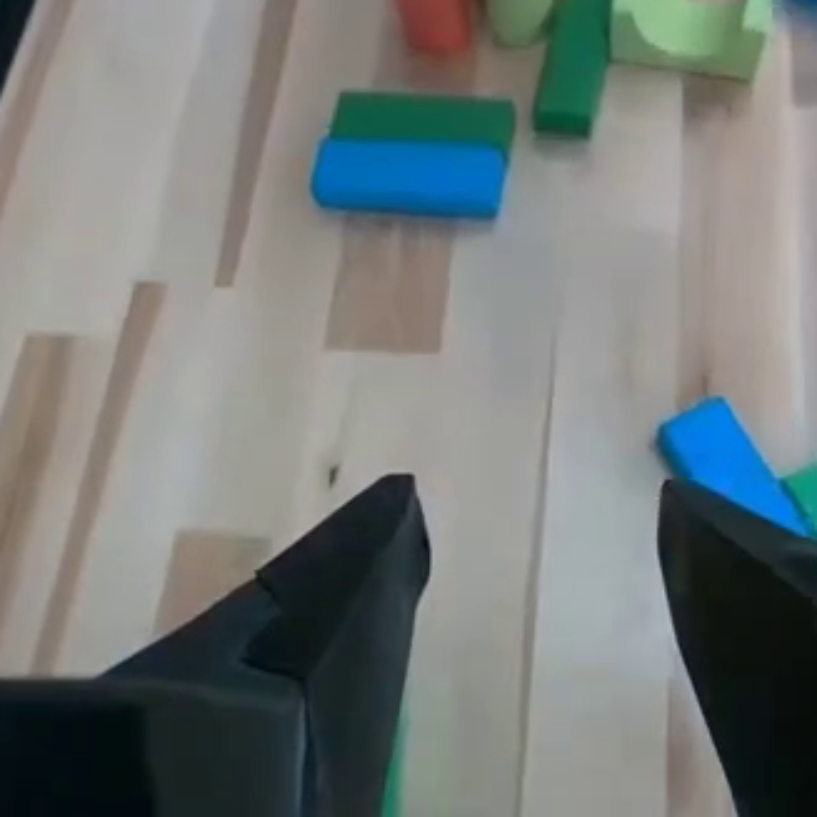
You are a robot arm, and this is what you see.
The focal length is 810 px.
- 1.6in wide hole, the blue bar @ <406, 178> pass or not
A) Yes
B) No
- A)
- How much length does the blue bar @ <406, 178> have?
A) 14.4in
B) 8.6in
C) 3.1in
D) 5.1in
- C)
